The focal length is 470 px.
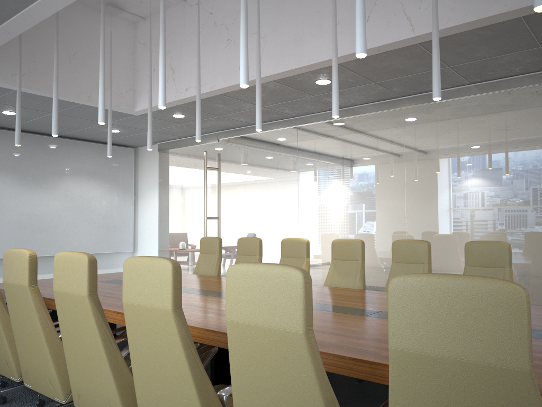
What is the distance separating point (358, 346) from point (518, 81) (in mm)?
5061

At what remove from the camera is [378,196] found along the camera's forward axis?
736cm

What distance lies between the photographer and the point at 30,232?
9411 millimetres

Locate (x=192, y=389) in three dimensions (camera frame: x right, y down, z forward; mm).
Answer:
(-396, 943, 2379)

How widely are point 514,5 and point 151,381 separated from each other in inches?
169

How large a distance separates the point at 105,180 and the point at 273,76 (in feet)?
20.1

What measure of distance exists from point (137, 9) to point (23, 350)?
564 cm

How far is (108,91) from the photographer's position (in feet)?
24.6

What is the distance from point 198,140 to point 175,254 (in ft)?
16.7

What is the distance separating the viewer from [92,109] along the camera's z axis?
7.76 meters

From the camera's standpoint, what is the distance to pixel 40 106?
7.54 m

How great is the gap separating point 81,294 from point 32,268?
0.77m

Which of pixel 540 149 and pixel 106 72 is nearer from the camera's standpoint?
pixel 540 149

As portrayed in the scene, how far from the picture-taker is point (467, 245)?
479 centimetres

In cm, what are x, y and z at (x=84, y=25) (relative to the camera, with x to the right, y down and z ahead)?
(-287, -273, 723)

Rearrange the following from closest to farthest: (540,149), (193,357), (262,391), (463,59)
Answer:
(262,391) → (193,357) → (463,59) → (540,149)

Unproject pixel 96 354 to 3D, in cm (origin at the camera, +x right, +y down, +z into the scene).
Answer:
(-109, 94, 294)

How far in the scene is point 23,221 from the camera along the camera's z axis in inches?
366

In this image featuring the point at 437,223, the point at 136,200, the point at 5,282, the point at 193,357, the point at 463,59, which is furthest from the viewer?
the point at 136,200

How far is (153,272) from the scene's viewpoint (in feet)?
8.01

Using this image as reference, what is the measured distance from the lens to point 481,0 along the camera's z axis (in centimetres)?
440

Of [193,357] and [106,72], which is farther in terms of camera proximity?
[106,72]

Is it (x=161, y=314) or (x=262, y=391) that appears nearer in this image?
(x=262, y=391)
